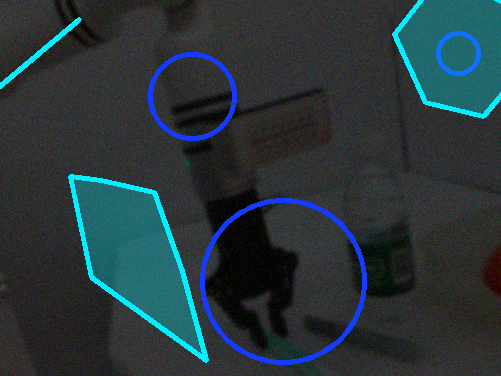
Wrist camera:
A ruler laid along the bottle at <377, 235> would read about 18 cm.
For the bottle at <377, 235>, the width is 6 cm.
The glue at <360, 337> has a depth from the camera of 42 cm.
